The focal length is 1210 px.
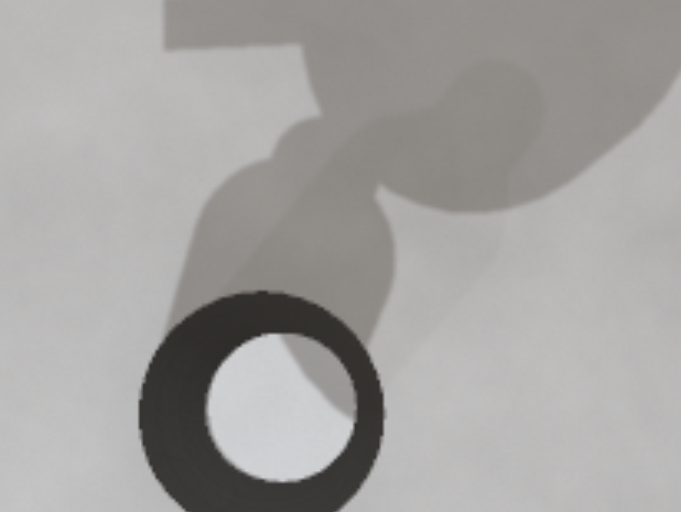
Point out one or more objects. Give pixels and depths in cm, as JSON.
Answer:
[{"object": "bottle", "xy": [262, 414], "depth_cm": 24.2}]

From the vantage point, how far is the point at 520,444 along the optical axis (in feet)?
1.294

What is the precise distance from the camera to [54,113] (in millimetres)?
388

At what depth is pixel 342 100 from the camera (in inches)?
15.88

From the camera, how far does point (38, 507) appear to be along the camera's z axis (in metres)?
0.367
